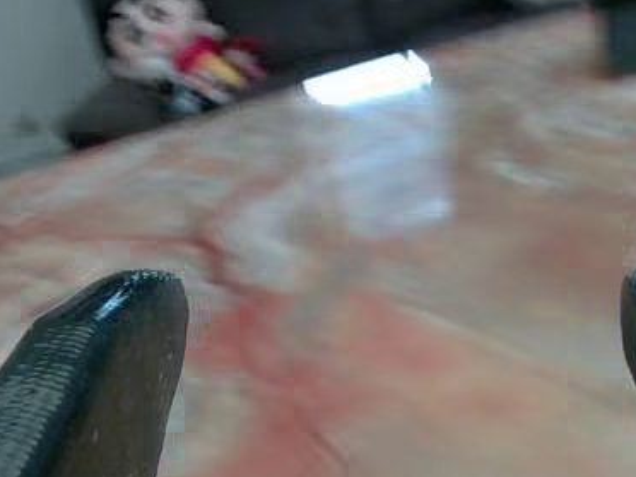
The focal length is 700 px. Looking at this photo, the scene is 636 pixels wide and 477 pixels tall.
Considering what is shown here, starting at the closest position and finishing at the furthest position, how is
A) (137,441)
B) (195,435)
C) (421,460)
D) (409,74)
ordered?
(137,441), (421,460), (195,435), (409,74)

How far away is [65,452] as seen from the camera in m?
0.06

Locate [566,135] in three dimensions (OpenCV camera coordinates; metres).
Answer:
(0.155, -0.064, 0.428)

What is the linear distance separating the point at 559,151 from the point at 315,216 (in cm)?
15.1

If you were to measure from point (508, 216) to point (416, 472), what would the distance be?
0.570ft

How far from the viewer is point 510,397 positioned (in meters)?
0.24

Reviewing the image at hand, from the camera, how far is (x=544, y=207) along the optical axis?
35.5 cm

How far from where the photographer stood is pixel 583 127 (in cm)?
43.6

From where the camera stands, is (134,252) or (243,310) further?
(134,252)

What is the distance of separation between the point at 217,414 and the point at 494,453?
11.1 cm

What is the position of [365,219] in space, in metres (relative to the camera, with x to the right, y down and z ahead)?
(0.027, -0.011, 0.399)

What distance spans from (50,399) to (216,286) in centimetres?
31.2

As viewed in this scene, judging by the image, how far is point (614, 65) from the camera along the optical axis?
1.618 ft

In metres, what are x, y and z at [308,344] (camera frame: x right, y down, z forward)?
(-0.004, 0.046, 0.302)

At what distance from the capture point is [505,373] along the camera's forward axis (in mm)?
251

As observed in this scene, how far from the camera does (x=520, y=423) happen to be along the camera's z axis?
22.8cm

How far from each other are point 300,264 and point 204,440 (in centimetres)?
12.8

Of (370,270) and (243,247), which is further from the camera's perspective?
(243,247)

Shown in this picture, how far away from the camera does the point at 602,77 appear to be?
1.666 feet

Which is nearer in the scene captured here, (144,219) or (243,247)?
(243,247)

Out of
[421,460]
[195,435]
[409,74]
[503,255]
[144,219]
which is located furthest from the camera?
[409,74]

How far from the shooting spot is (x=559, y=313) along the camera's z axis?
27.3 centimetres
